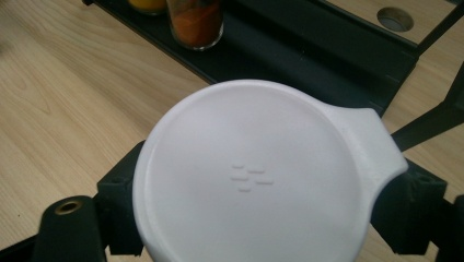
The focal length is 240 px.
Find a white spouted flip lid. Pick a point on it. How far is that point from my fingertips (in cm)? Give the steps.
Where the fingertips would meet: at (250, 144), depth ≈ 11.2 cm
White spouted flip lid: at (268, 165), depth ≈ 6.8 cm
Ahead = object depth - fingertip depth = 6.8 - 11.2 = -4.4 cm
Right of the fingertips ≈ 0.2 cm
Down from the fingertips ≈ 0.3 cm
Distance = √(ahead² + right² + down²) = √((-4.4)² + 0.2² + 0.3²) = 4.4 cm
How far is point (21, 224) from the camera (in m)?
0.208
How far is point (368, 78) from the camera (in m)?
0.268
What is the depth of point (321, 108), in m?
0.075
